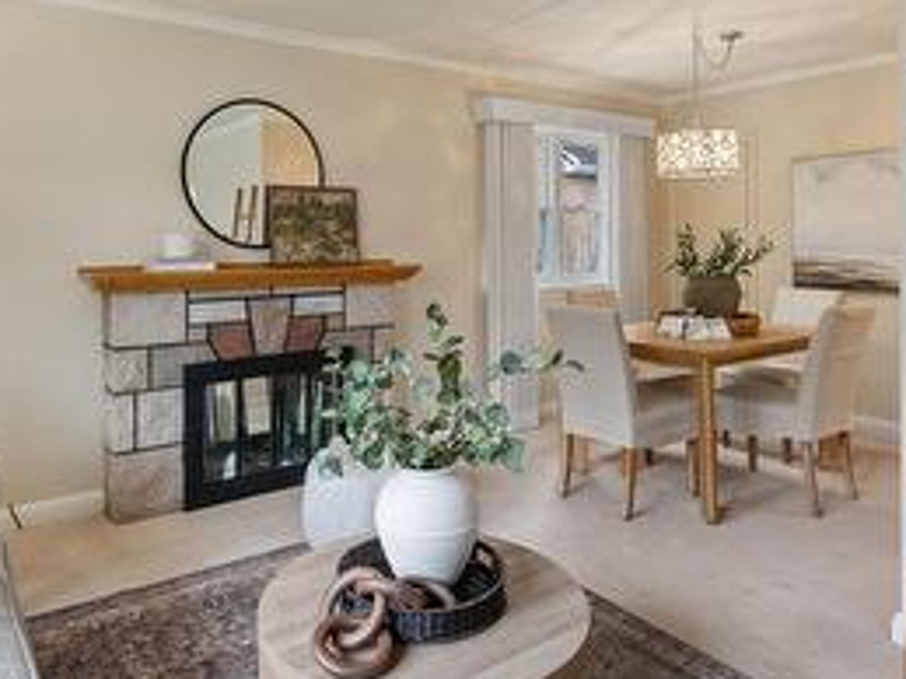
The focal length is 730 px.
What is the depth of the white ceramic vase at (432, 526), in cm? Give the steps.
Opposite edges: (424, 469), (424, 581)
True size ≈ 24.8 cm
Size in pixels = 581 - 469 = 112 px
Depth = focal length * true size / size in pixels = 730 * 24.8 / 112 = 161.6 cm
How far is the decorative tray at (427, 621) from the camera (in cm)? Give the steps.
Opposite edges: (342, 599), (506, 605)
True size ≈ 35.0 cm
Size in pixels = sqrt((506 - 342)^2 + (605 - 599)^2) = 164 px
Depth = focal length * true size / size in pixels = 730 * 35.0 / 164 = 155.8 cm
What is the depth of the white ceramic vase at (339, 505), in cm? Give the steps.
Opposite edges: (305, 476), (389, 476)
True size ≈ 29.1 cm
Size in pixels = 389 - 305 = 84 px
Depth = focal length * true size / size in pixels = 730 * 29.1 / 84 = 252.9 cm
